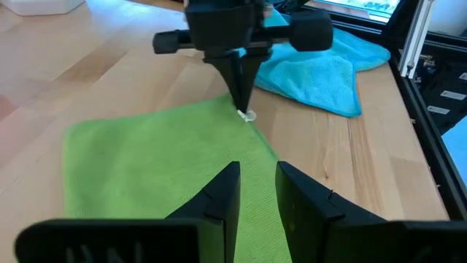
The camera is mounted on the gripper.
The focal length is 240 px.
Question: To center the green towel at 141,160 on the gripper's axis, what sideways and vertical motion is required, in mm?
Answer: 104mm to the left, 49mm down.

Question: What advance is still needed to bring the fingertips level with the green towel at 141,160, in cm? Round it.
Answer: Approx. 12cm.

